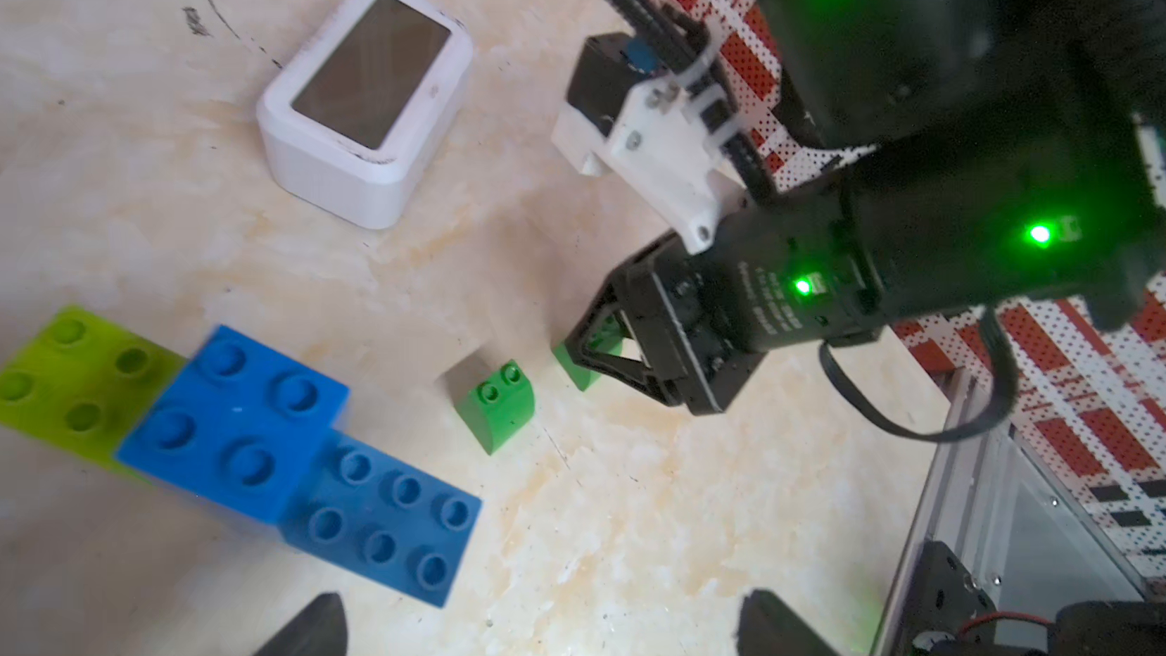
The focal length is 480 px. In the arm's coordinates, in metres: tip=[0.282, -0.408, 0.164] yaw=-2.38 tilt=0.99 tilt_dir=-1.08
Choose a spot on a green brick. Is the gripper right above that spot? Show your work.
Green brick: pixel (81, 383)
Spot straight below the gripper: (419, 614)
Error right in the image ≈ -0.108 m
Error up in the image ≈ 0.052 m
Image right, in the arm's axes = (cos(yaw), sin(yaw)) = (cos(-2.38), sin(-2.38)) = (-0.724, -0.690)
Image up, in the arm's axes = (-sin(yaw), cos(yaw)) = (0.690, -0.724)
Move = error right * image right + error up * image up = -0.108 * (-0.724, -0.690) + 0.052 * (0.690, -0.724) = (0.114, 0.037) m
Target = tip + move = (0.282, -0.408) + (0.114, 0.037) = (0.396, -0.371) m
Distance to move = sqrt(0.114^2 + 0.037^2) = 0.120 m
Lined up (within 0.02 m)? 0.120 >= 0.02, so no
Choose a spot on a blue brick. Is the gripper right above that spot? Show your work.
Blue brick: pixel (232, 436)
Spot straight below the gripper: (419, 614)
Error right in the image ≈ -0.064 m
Error up in the image ≈ 0.032 m
Image right, in the arm's axes = (cos(yaw), sin(yaw)) = (cos(-2.38), sin(-2.38)) = (-0.724, -0.690)
Image up, in the arm's axes = (-sin(yaw), cos(yaw)) = (0.690, -0.724)
Move = error right * image right + error up * image up = -0.064 * (-0.724, -0.690) + 0.032 * (0.690, -0.724) = (0.068, 0.021) m
Target = tip + move = (0.282, -0.408) + (0.068, 0.021) = (0.350, -0.387) m
Distance to move = sqrt(0.068^2 + 0.021^2) = 0.071 m
Lined up (within 0.02 m)? 0.071 >= 0.02, so no
